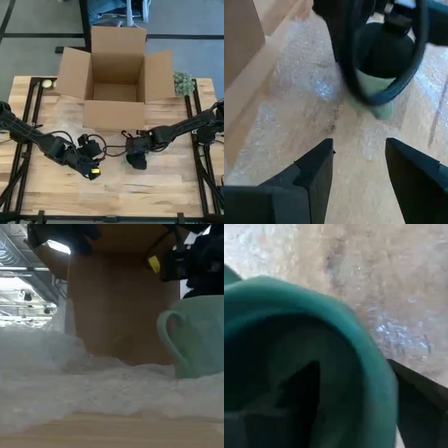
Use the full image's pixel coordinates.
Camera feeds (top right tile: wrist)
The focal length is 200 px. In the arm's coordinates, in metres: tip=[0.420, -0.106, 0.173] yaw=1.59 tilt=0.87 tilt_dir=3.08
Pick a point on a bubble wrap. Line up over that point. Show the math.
Bubble wrap: at (303, 93)
Spot straight below the gripper: (332, 195)
Error right in the image ≈ -0.047 m
Error up in the image ≈ 0.145 m
Image right, in the arm's axes = (cos(yaw), sin(yaw)) = (cos(1.59), sin(1.59)) = (-0.019, 1.000)
Image up, in the arm's axes = (-sin(yaw), cos(yaw)) = (-1.000, -0.019)
Move = error right × image right + error up × image up = -0.047 × (-0.019, 1.000) + 0.145 × (-1.000, -0.019) = (-0.144, -0.050) m
New position = tip + move = (0.420, -0.106) + (-0.144, -0.050) = (0.276, -0.156) m
Length of the move = √((-0.144)² + (-0.050)²) = 0.152 m
Lined up to begin with (within 0.02 m)? 0.152 ≥ 0.02, so no
